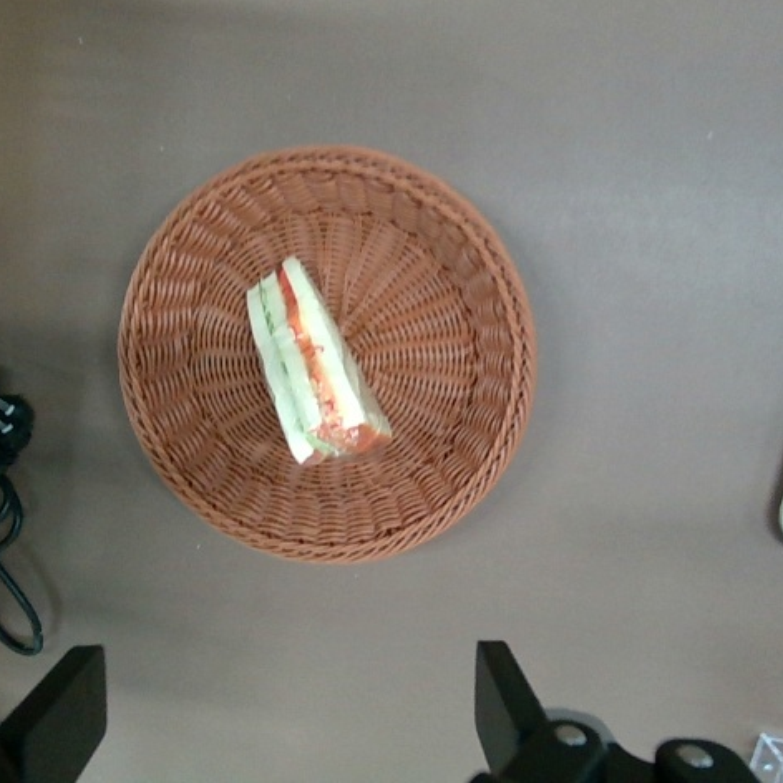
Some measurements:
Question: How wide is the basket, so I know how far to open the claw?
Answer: 29.1 centimetres

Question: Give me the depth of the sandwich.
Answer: 40.5 centimetres

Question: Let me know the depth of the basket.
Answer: 47.1 centimetres

